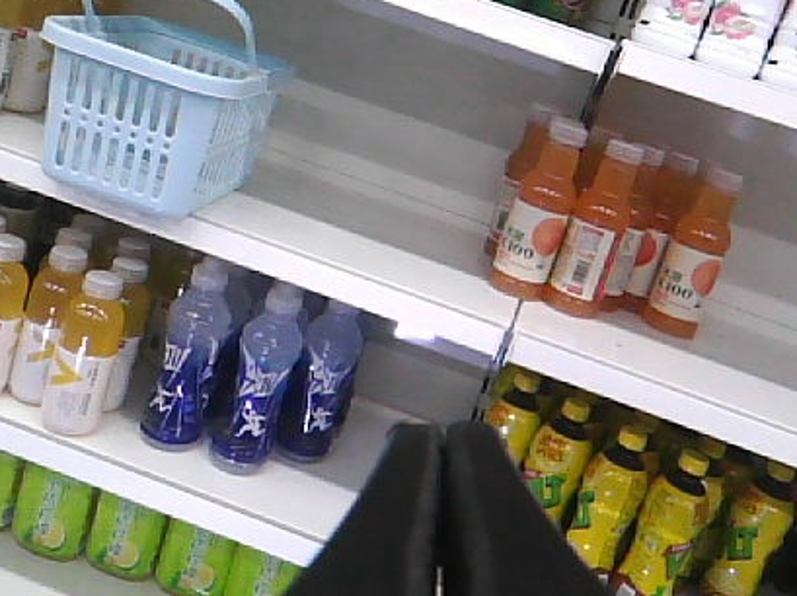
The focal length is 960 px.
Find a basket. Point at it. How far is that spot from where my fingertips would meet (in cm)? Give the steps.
Where the fingertips would meet: pixel (443, 495), depth ≈ 12.0 cm
Basket: pixel (158, 104), depth ≈ 89.7 cm
Forward = object depth - fingertip depth = 89.7 - 12.0 = 77.7 cm
Right of the fingertips ≈ -26.4 cm
Down from the fingertips ≈ -17.0 cm
Distance = √(forward² + right² + down²) = √(77.7² + (-26.4)² + (-17.0)²) = 83.8 cm
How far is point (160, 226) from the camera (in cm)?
97.2
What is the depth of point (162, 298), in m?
1.190
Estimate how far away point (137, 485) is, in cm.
104.9
